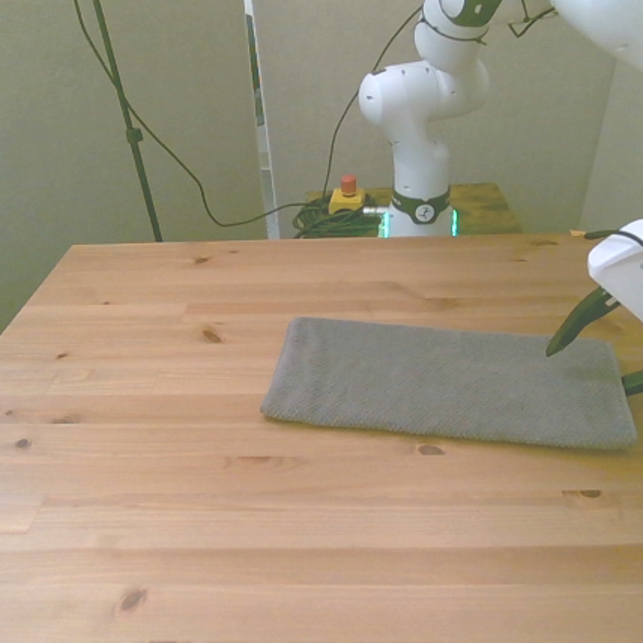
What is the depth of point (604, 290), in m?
0.584
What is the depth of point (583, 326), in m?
0.605
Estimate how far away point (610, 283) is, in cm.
56.8
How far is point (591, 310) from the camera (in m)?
0.594
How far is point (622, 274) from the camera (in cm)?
56.0
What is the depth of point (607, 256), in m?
0.555
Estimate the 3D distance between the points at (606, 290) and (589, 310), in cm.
2.7
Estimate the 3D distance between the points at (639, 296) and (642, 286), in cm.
1.2
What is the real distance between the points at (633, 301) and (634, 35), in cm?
29.2
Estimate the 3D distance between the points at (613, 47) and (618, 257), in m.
0.262
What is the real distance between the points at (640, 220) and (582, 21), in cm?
24.6
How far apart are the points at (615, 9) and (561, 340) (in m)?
0.353
